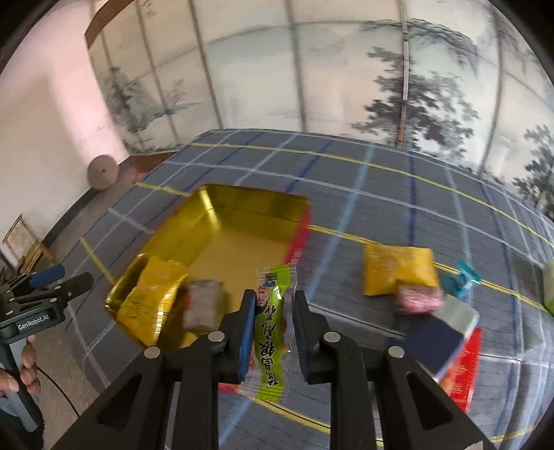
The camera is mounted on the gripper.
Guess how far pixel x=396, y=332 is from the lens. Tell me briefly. Roughly 175 mm.
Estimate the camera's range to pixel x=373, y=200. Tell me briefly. About 311 mm from the camera.
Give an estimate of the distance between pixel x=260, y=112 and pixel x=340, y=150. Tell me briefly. About 756 mm.
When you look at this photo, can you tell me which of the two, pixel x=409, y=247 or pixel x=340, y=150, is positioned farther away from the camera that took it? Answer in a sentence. That's pixel x=340, y=150.
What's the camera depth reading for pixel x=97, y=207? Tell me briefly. Roughly 1821 mm from the viewpoint.
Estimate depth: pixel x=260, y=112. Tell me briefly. Roughly 987 mm from the viewpoint.
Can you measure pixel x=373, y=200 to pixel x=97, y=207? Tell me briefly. Looks like 2678 mm.
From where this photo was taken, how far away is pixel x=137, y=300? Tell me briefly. 194 mm.
